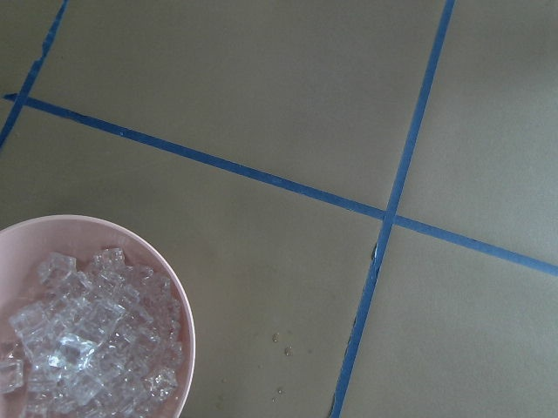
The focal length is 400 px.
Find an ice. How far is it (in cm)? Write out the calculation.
Pixel: (10, 367)
Endpoints: (11, 360), (11, 391)
Span in the image = 391 - 360 = 31 px
Actual span ≈ 2.5 cm
Depth = focal length × actual span / span in the image = 400 × 2.5 / 31 = 32.3 cm
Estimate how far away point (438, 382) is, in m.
0.387
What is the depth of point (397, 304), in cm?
39.8
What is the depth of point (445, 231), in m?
0.412
